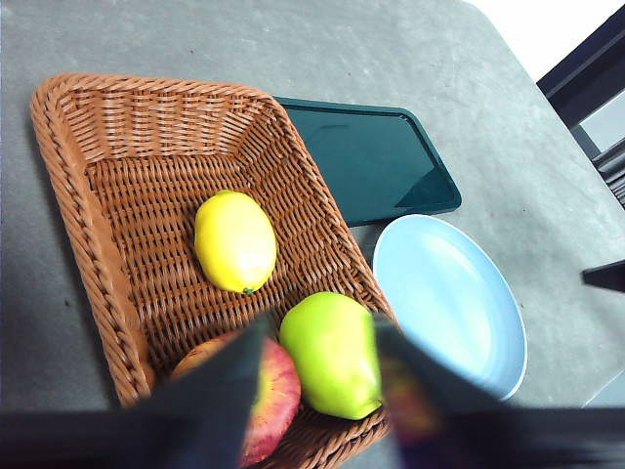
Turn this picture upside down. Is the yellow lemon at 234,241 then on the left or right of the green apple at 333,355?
Right
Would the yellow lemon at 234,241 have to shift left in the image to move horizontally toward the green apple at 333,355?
No
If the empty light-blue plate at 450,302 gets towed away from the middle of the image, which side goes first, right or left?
Right
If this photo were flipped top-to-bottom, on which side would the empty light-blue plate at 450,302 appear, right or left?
Right
